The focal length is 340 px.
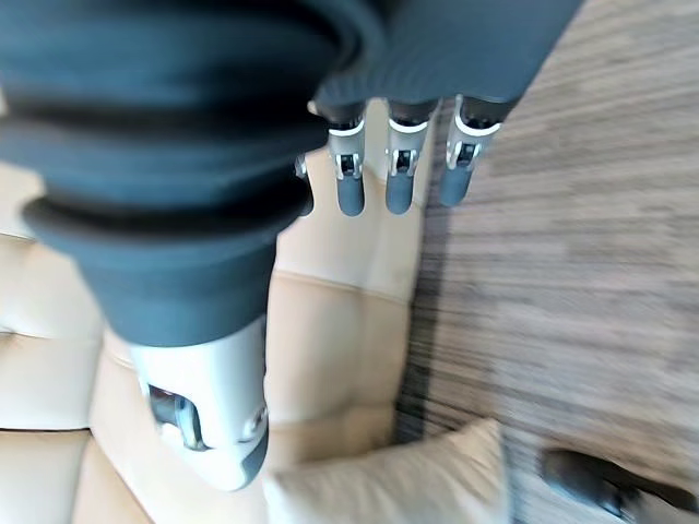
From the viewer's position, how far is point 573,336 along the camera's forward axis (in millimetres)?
536

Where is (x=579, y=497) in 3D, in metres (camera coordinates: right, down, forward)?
(0.362, 0.322, 0.505)

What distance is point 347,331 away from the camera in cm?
55.0

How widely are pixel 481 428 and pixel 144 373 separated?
0.640 meters

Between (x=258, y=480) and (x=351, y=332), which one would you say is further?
(x=351, y=332)

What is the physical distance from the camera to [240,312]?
6.8 cm

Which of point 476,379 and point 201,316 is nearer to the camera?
point 201,316

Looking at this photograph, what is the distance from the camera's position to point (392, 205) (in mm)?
198

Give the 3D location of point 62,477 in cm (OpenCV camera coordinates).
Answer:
(-64.1, 47.2, 81.1)

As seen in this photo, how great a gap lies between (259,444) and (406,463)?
48.2cm

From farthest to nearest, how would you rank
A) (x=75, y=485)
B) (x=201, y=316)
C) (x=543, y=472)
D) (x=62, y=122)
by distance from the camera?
1. (x=75, y=485)
2. (x=543, y=472)
3. (x=201, y=316)
4. (x=62, y=122)

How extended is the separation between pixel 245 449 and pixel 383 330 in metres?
0.557

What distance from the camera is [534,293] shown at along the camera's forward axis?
1.885 ft

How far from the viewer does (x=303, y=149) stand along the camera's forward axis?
0.176 ft

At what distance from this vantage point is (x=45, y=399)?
2.636 ft

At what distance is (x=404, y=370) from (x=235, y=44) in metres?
0.717

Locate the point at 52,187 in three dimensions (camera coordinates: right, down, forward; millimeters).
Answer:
(-39, -13, 47)

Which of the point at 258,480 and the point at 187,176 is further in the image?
the point at 258,480

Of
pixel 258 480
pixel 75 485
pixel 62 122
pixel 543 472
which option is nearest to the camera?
pixel 62 122

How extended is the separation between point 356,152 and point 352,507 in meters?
0.430

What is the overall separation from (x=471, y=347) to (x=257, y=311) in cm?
62.2

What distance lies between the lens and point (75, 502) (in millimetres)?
815

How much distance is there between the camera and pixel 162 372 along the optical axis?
7.2 cm
